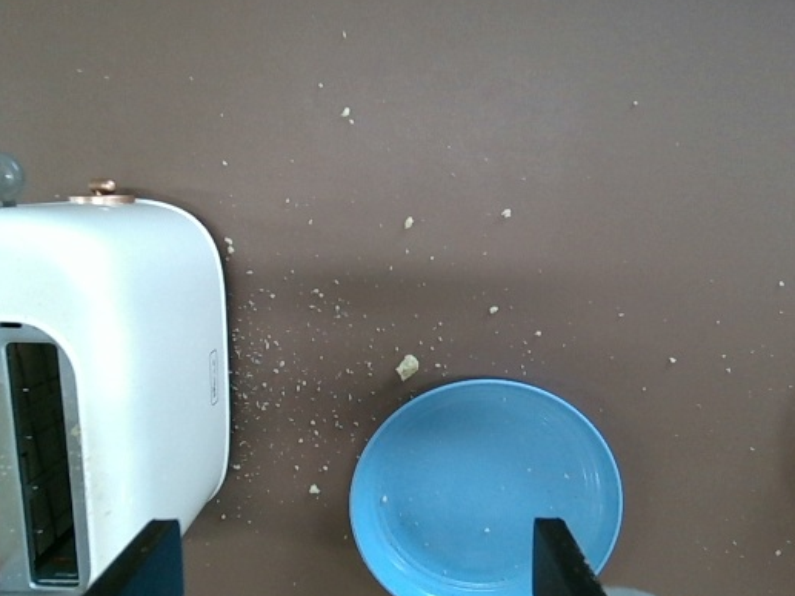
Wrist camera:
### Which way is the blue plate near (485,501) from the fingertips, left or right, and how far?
3 in right

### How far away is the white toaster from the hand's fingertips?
about 7 in

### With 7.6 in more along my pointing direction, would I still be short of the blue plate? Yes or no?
yes

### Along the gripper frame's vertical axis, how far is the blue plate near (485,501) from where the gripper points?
4 in down

